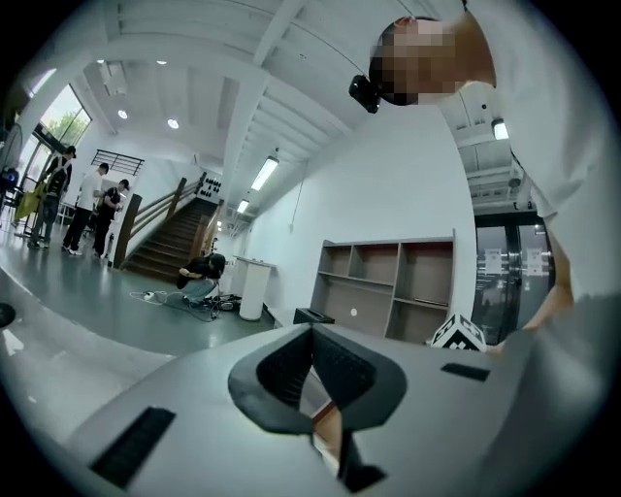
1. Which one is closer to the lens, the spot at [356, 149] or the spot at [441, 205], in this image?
spot at [441, 205]
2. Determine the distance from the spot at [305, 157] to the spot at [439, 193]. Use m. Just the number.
2.21
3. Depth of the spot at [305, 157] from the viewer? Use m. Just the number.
2.26
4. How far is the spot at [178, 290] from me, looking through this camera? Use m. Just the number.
1.79
